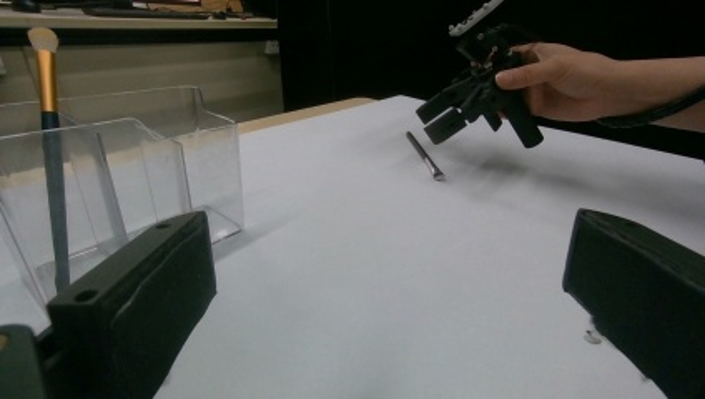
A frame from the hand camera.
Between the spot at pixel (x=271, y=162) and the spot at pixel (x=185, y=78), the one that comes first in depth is the spot at pixel (x=271, y=162).
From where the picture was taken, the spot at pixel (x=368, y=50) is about 154 centimeters away.
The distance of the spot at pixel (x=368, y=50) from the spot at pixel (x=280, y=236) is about 143 centimeters.
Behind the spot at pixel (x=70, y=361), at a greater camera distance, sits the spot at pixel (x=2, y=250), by 19 centimeters.
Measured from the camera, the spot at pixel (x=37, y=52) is 20 centimeters away.
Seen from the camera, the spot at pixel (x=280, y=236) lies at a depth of 28 centimeters.
